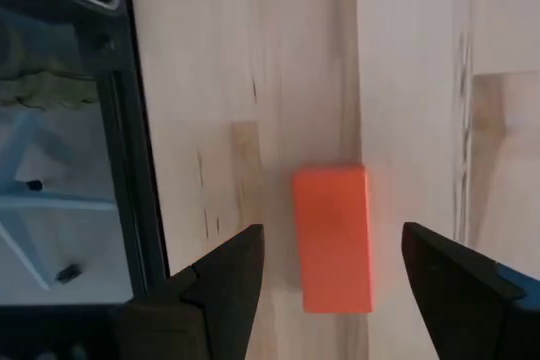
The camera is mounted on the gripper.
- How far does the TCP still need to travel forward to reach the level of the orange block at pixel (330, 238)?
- 0.7 in
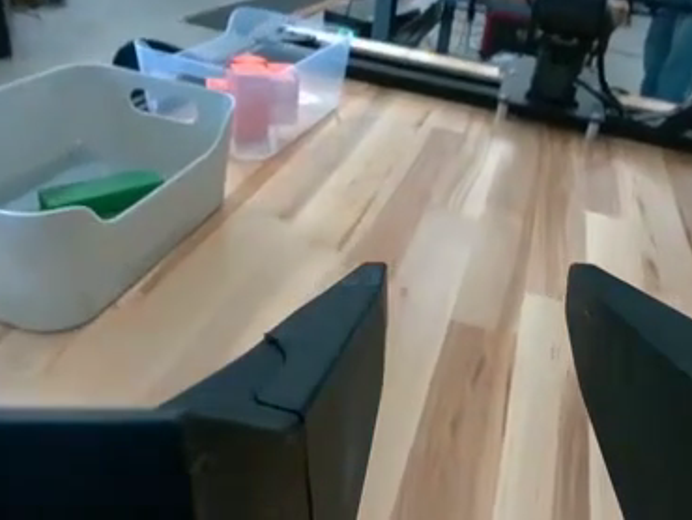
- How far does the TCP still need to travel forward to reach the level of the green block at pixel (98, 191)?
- 10.7 in
